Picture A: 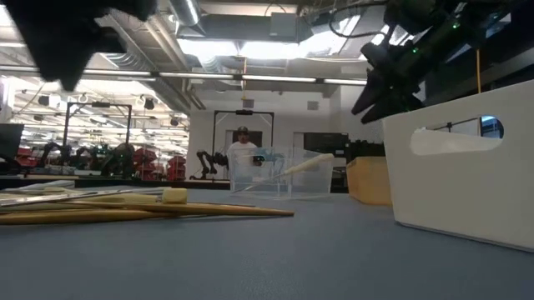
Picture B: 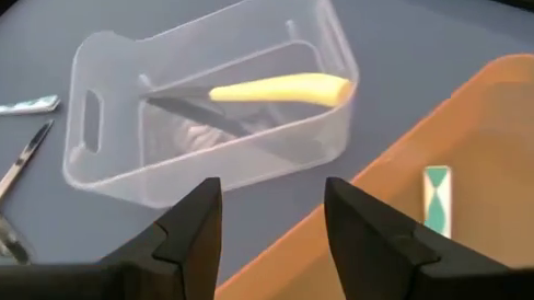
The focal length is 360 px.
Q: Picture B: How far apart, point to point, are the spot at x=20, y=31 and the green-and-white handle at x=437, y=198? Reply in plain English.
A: Straight-line distance, the spot at x=20, y=31 to the green-and-white handle at x=437, y=198: 0.532 metres.
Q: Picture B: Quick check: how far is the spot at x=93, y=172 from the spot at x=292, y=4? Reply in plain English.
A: Measured point to point, the spot at x=93, y=172 and the spot at x=292, y=4 are 0.207 metres apart.
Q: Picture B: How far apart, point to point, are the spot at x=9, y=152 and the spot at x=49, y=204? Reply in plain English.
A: Going straight from the spot at x=9, y=152 to the spot at x=49, y=204 covers 0.098 metres.
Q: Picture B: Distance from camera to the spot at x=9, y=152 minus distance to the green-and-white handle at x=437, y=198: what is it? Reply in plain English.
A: The camera's distance to the spot at x=9, y=152 is greater than its distance to the green-and-white handle at x=437, y=198 by 0.135 metres.
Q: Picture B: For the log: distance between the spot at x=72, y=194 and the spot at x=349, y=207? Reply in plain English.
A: A string stretched from the spot at x=72, y=194 to the spot at x=349, y=207 would measure 0.305 metres.
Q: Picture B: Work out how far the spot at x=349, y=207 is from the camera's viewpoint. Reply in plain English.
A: The camera depth at the spot at x=349, y=207 is 0.086 metres.
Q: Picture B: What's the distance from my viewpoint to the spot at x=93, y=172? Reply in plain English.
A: Relative to the camera, the spot at x=93, y=172 sits at a depth of 0.245 metres.
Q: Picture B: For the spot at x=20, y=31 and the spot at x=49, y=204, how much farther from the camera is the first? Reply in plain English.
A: The extra depth of the spot at x=20, y=31 over the spot at x=49, y=204 is 0.133 metres.
